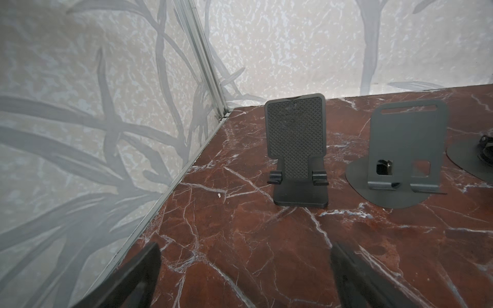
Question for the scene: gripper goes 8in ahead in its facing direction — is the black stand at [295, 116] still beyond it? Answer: no
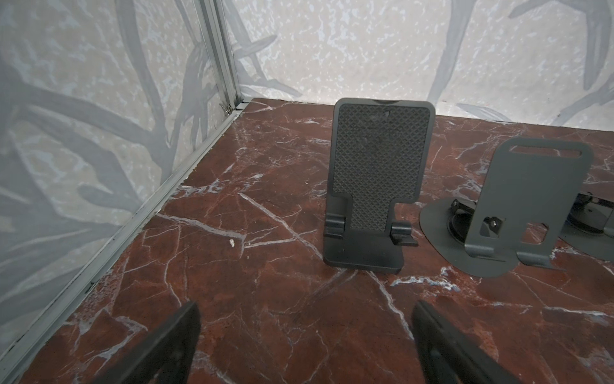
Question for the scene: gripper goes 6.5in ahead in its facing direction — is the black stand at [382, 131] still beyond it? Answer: no
